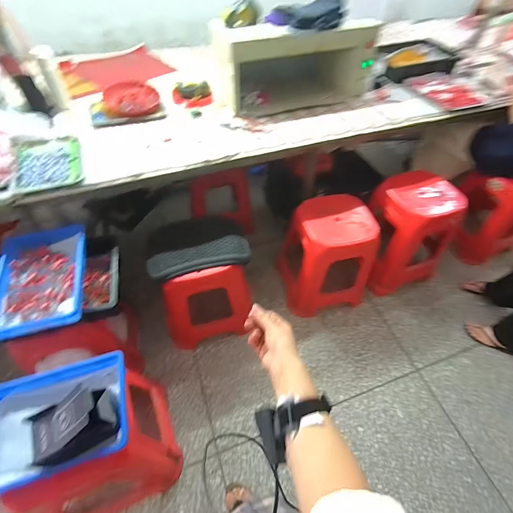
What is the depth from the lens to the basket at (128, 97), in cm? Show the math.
Opposite edges: (102, 104), (159, 94)
Physical size across the line of sight ≈ 25.1 cm
Size in pixels = √((159 - 102)² + (104 - 94)²) = 58 px
Focal length ≈ 300 px
Distance = focal length · physical size / size in pixels = 300 · 25.1 / 58 = 129.8 cm
